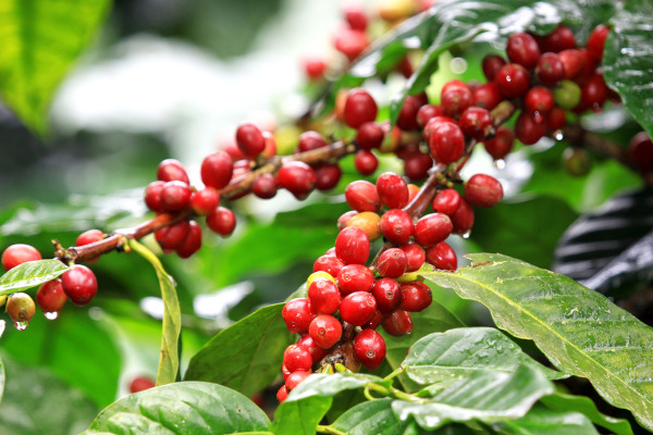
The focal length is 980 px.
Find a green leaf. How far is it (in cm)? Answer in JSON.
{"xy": [467, 356], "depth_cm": 41.6}
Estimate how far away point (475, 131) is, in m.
0.506
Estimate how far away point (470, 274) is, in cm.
45.6
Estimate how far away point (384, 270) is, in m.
0.446
